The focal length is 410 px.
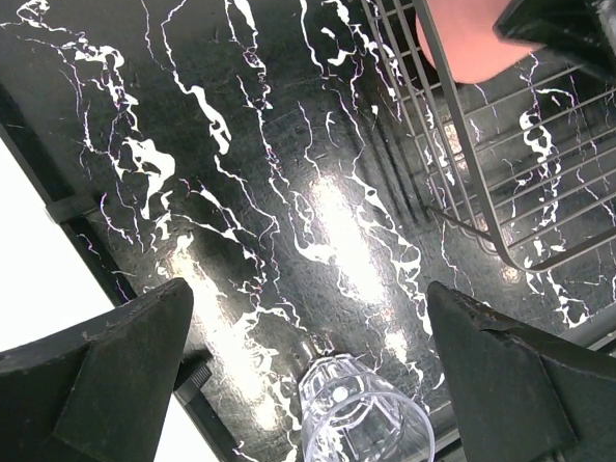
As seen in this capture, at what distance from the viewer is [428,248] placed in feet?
1.111

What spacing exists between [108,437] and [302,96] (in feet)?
0.888

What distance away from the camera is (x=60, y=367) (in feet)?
0.238

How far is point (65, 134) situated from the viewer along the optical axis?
11.21 inches

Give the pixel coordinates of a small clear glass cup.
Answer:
[366, 420]

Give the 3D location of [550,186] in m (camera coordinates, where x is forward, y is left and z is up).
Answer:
(0.355, -0.217, 0.040)

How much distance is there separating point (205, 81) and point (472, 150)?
7.67 inches

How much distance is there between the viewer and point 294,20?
30.6 centimetres

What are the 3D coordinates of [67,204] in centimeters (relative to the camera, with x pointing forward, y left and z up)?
(26.2, 15.5, 1.7)

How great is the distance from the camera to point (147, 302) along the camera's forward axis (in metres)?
0.116

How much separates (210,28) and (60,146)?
5.32 inches

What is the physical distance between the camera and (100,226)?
293 millimetres

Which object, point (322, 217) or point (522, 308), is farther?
point (522, 308)

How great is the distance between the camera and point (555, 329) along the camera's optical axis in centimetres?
36.7

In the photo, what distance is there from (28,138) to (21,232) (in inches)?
2.99

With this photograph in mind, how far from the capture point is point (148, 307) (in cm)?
11.2

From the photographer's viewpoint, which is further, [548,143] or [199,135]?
[548,143]
